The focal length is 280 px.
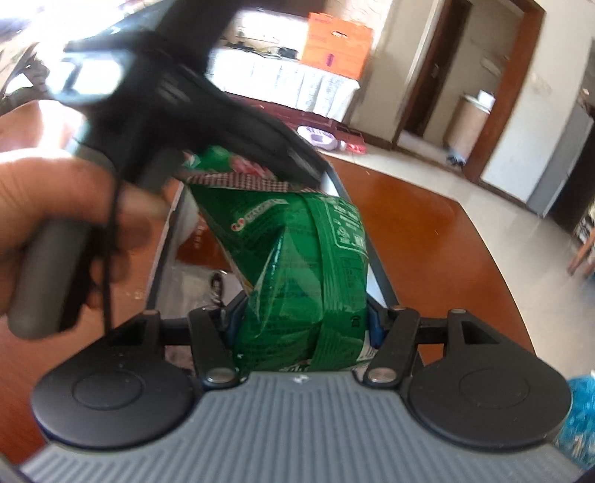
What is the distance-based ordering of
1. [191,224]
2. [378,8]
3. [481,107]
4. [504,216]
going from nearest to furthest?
[191,224], [378,8], [504,216], [481,107]

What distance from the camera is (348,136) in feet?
6.787

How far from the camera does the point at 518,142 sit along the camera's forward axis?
210.0 cm

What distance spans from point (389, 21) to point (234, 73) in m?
1.292

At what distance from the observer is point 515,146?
2134 millimetres

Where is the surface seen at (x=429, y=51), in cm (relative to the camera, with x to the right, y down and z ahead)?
(105.8, -147.0, 174.1)

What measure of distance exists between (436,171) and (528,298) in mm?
1511

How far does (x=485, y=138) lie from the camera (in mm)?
2267

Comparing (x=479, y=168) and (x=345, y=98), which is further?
(x=479, y=168)

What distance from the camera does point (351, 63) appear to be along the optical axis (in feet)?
5.120

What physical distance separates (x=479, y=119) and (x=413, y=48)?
4.774ft

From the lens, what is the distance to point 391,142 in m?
2.289

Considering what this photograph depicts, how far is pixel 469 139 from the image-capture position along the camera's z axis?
9.027 feet

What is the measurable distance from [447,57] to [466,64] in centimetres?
30.2

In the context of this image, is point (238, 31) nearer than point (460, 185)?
Yes

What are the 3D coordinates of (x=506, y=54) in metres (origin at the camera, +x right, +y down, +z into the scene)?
(2.890, -2.478, 2.432)

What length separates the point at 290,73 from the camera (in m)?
1.642

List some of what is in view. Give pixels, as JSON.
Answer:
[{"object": "green snack bag", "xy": [301, 260]}]
